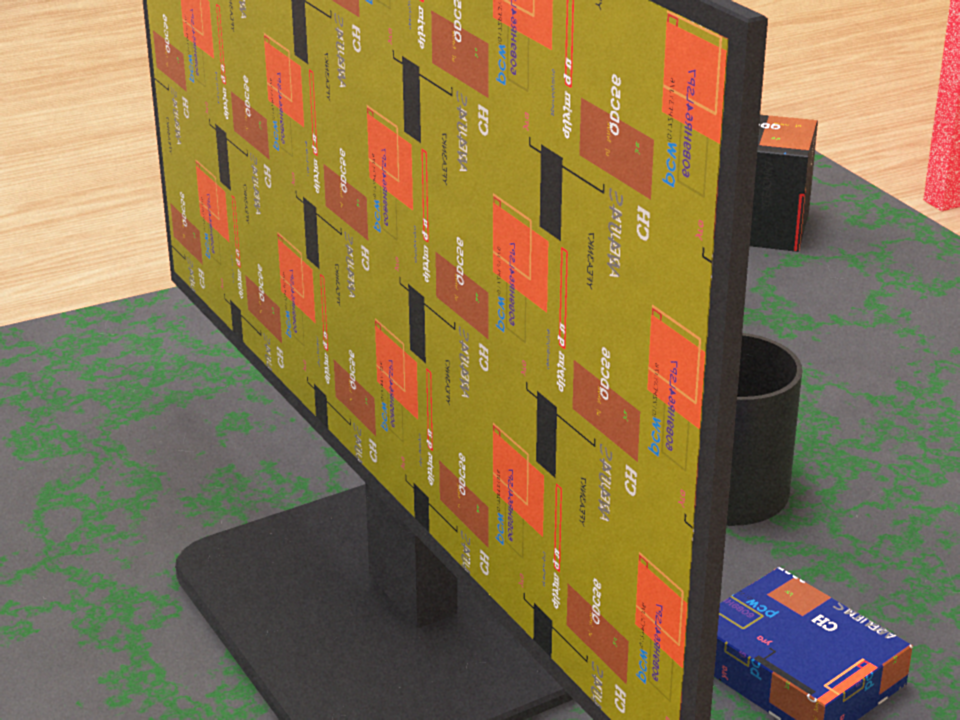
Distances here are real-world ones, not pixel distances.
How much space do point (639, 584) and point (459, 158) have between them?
19.1cm

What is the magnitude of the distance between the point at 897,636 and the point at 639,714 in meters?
0.234

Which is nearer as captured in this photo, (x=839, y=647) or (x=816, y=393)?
(x=839, y=647)

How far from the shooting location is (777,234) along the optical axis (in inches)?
52.96

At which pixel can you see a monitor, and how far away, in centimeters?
(472, 338), 77.3 centimeters

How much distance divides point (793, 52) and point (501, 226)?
290.5cm

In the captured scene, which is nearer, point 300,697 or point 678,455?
point 678,455

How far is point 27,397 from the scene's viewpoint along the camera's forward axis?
116.9 cm

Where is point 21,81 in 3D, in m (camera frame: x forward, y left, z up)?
(3.387, 0.877, 0.533)

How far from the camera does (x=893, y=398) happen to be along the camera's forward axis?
1165mm

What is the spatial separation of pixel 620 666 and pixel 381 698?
0.659 feet

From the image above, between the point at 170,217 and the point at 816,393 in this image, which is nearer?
the point at 170,217

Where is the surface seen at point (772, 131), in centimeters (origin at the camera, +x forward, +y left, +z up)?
(134.8, -22.3, 17.4)

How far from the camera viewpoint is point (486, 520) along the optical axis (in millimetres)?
810

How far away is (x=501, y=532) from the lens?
80.0 cm

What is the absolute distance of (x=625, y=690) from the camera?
73.6 centimetres

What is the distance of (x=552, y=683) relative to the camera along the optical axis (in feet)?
2.976

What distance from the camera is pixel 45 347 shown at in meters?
1.227
